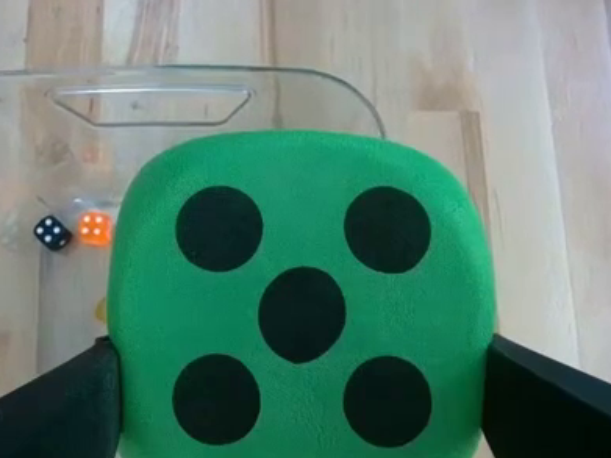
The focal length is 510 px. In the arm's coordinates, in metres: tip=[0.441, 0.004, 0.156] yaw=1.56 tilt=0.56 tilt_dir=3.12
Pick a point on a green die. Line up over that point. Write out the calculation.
Green die: pixel (302, 291)
Going straight down, the gripper lands at: (309, 368)
Error right in the image: about -0.003 m
Error up in the image: about 0.015 m
Image right, in the arm's axes = (cos(yaw), sin(yaw)) = (cos(1.56), sin(1.56)) = (0.011, 1.000)
Image up, in the arm's axes = (-sin(yaw), cos(yaw)) = (-1.000, 0.011)
Move = error right * image right + error up * image up = -0.003 * (0.011, 1.000) + 0.015 * (-1.000, 0.011) = (-0.015, -0.003) m
Target = tip + move = (0.441, 0.004) + (-0.015, -0.003) = (0.426, 0.001) m
Distance to move = sqrt((-0.015)^2 + (-0.003)^2) = 0.015 m
Lined up before moving (within 0.02 m)? 0.015 < 0.02, so yes
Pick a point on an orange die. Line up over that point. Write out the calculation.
Orange die: pixel (94, 224)
Going straight down, the gripper lands at: (309, 368)
Error right in the image: about -0.099 m
Error up in the image: about 0.081 m
Image right, in the arm's axes = (cos(yaw), sin(yaw)) = (cos(1.56), sin(1.56)) = (0.011, 1.000)
Image up, in the arm's axes = (-sin(yaw), cos(yaw)) = (-1.000, 0.011)
Move = error right * image right + error up * image up = -0.099 * (0.011, 1.000) + 0.081 * (-1.000, 0.011) = (-0.082, -0.098) m
Target = tip + move = (0.441, 0.004) + (-0.082, -0.098) = (0.359, -0.094) m
Distance to move = sqrt((-0.082)^2 + (-0.098)^2) = 0.128 m
Lined up before moving (within 0.02 m)? 0.128 >= 0.02, so no
